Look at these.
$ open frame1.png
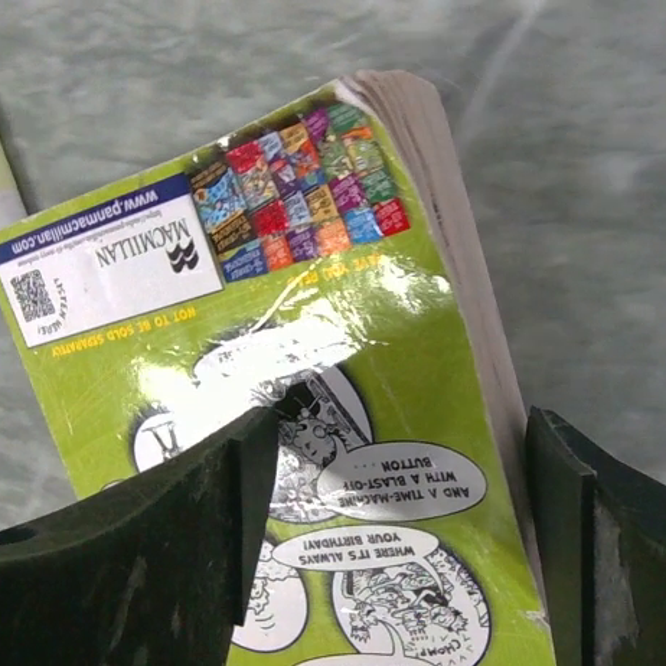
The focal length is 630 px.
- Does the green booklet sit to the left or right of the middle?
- Left
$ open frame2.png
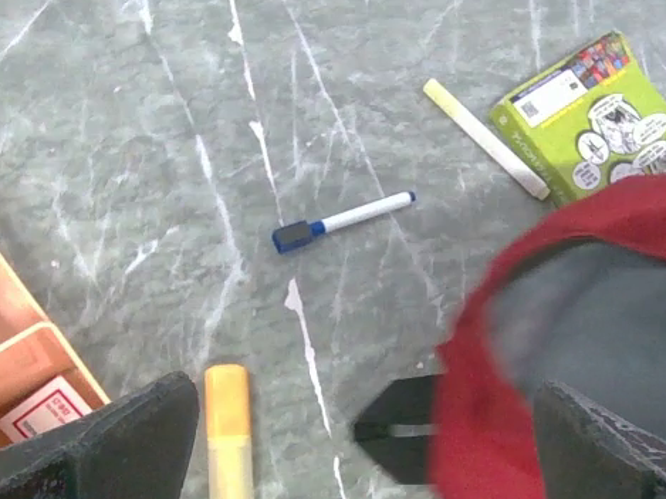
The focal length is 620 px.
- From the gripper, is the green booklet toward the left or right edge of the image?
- Right
